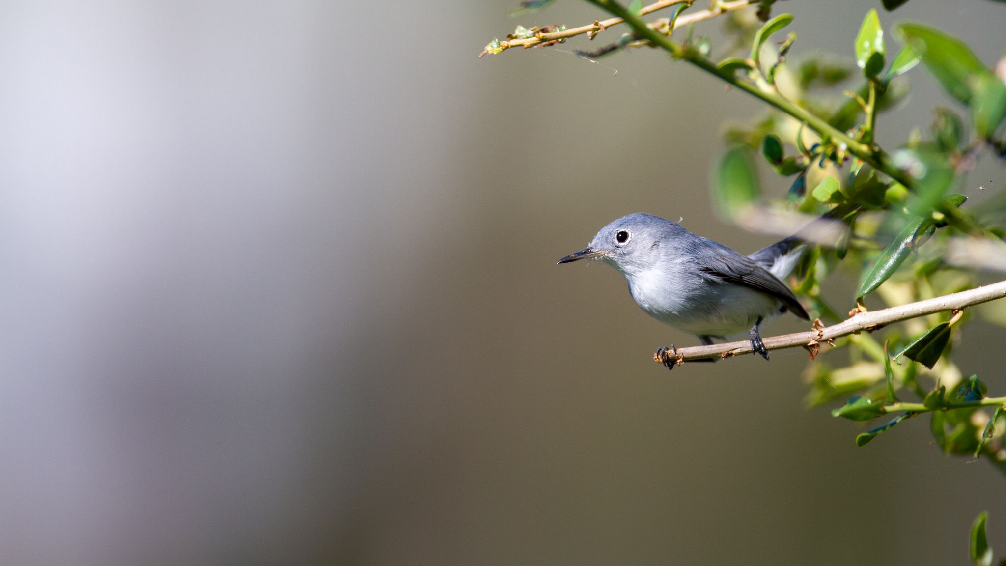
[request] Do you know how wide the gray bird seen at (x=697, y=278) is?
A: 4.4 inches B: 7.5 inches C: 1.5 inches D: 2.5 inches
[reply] C
